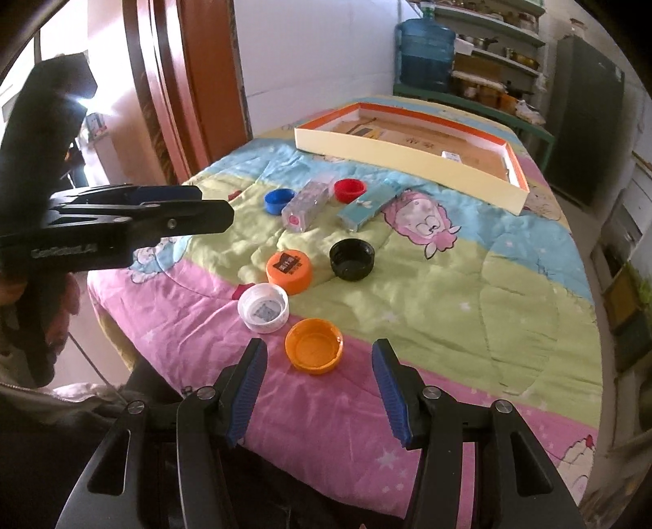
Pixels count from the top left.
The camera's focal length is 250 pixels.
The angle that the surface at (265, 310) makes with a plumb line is 69°.
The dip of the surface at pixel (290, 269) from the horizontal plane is 2°.
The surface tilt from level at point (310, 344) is 4°.
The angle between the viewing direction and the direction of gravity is 42°.
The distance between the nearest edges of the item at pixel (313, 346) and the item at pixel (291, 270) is 1.0 inches.
